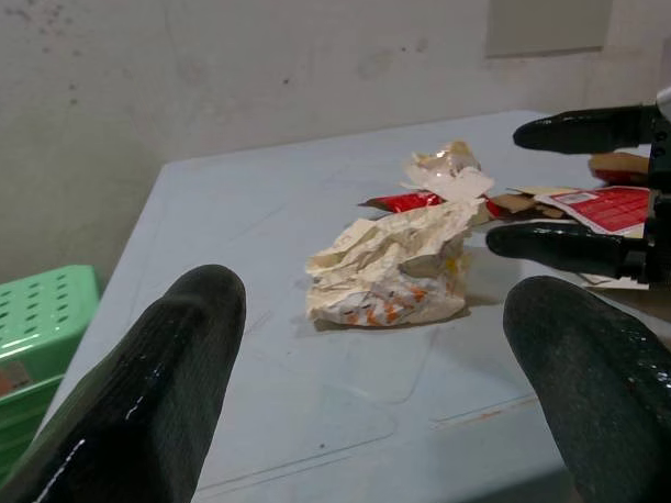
At which pixel can you see a wrapper, and how far away, in centimetres? Write 'not visible' for anything that's not in the picture. (389, 267), 29.0 centimetres
i need the depth for the point at (369, 392)
In centimetres, please. Just the number. 23.4
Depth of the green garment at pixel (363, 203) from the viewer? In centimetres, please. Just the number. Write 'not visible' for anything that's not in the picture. not visible
